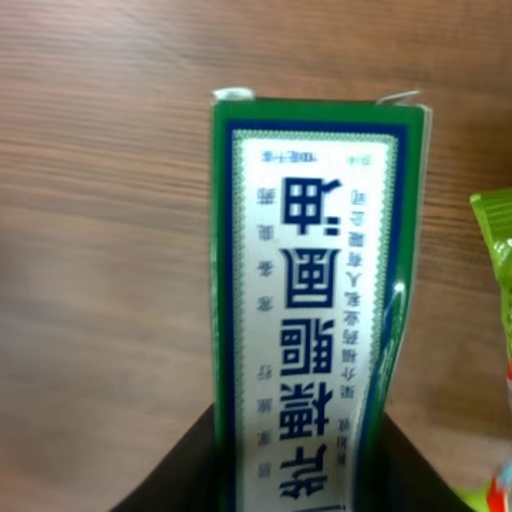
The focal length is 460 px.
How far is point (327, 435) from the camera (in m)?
0.072
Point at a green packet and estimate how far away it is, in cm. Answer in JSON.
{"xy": [319, 161], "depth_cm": 6.1}
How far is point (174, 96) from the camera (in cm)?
17.2
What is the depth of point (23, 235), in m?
0.217
